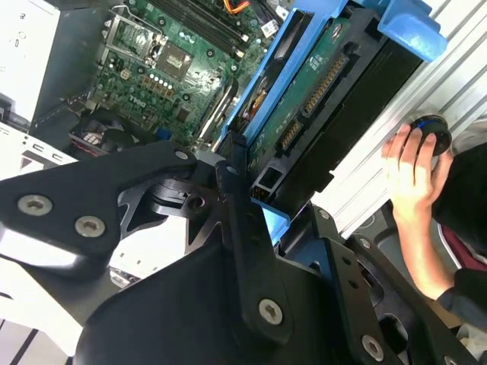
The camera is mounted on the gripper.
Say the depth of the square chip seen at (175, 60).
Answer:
Maybe 42.7 centimeters.
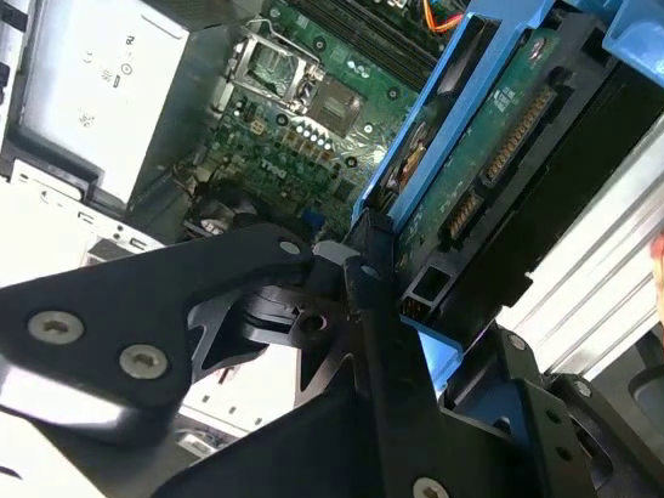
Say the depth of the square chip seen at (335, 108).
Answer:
Maybe 43.7 centimeters.
